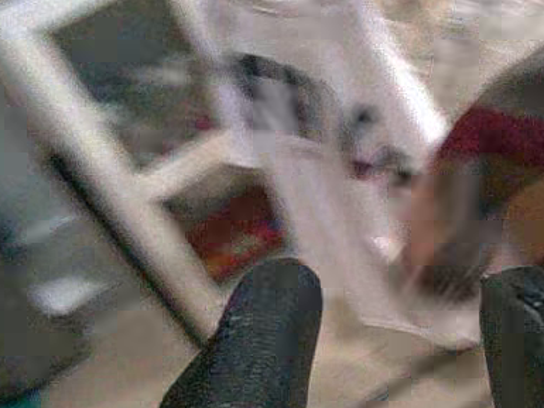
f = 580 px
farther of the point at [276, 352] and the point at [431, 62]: The point at [431, 62]
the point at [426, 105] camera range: 562 mm
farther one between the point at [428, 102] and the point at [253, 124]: The point at [253, 124]
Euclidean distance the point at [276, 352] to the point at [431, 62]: 626 mm
